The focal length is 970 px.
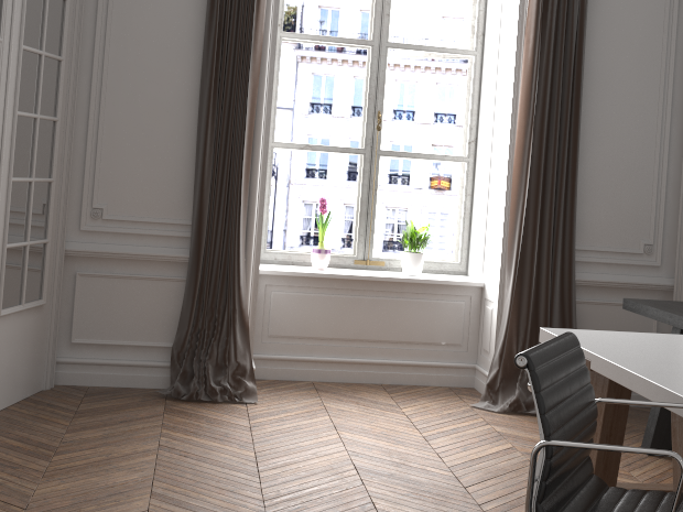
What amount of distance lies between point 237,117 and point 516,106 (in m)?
1.72

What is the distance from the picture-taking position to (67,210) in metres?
5.54

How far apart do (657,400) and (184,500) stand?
1.90m

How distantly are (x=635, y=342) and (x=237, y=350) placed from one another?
2551 millimetres

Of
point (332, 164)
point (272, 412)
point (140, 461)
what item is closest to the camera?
point (140, 461)

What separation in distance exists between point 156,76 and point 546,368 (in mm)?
3829

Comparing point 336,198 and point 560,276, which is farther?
point 336,198

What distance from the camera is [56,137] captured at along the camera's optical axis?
532 centimetres

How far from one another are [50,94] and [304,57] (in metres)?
4.34

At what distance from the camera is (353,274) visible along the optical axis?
621 cm

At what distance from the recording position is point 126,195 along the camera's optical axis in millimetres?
5677

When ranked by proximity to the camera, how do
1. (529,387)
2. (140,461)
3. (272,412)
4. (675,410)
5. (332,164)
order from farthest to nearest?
(332,164), (272,412), (140,461), (675,410), (529,387)

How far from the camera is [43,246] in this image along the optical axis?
535 centimetres

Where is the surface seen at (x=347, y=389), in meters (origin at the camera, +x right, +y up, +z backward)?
(0.04, -0.82, -6.12)

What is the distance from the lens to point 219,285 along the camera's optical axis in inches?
223

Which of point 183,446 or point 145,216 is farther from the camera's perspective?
point 145,216

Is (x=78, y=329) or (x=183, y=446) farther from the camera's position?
(x=78, y=329)

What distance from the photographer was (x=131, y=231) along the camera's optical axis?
18.7 feet

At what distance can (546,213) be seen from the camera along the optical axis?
5.90 metres

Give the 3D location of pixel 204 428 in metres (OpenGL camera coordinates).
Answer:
(-0.68, -0.86, -4.99)

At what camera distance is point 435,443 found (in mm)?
5024

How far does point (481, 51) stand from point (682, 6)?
1.33m

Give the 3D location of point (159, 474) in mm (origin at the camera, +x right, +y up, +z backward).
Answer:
(-767, -912, -4233)
